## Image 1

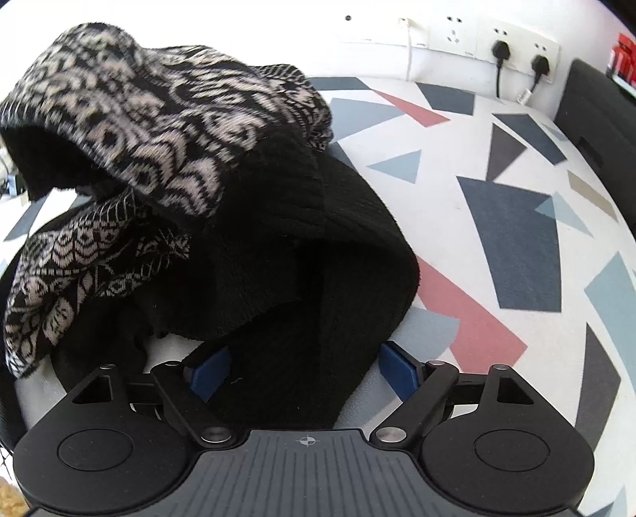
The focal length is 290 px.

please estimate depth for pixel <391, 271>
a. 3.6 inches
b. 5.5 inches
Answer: b
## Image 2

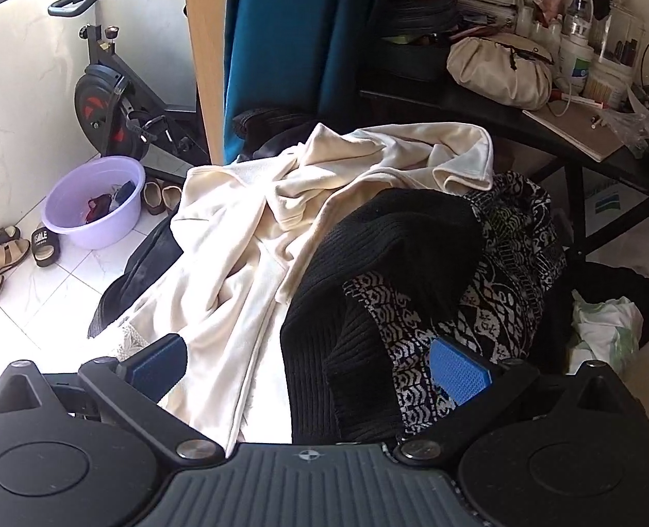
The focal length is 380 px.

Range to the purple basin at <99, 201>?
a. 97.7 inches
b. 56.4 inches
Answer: b
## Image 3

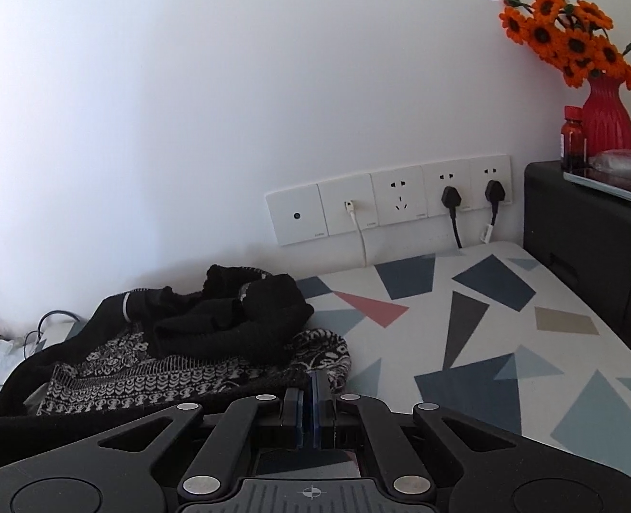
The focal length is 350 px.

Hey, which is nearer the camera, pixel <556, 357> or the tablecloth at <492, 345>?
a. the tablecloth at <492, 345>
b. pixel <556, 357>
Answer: b
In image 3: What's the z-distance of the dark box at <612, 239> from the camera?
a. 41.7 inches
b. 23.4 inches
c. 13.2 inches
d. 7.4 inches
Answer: c
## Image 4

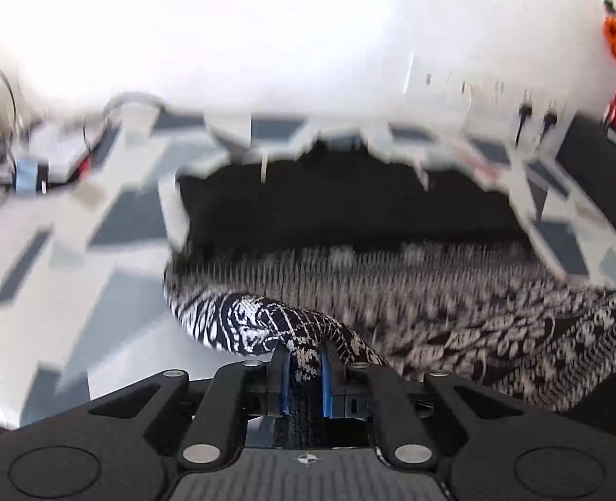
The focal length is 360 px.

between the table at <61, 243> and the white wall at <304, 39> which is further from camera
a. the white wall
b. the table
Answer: a
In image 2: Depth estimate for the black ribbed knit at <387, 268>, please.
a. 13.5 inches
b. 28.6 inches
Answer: a
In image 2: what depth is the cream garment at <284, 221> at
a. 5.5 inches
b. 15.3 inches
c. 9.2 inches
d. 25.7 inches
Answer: b
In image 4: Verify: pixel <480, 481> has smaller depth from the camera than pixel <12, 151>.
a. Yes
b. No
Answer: a
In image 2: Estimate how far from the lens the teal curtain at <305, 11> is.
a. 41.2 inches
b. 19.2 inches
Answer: b
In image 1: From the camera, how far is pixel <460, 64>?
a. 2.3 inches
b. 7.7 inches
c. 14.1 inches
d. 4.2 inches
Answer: c
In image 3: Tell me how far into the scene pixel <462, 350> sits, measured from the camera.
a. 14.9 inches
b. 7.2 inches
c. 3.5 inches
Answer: a
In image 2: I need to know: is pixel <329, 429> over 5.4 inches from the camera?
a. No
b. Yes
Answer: b
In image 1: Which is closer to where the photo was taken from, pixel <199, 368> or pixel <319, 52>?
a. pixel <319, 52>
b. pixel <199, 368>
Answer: b
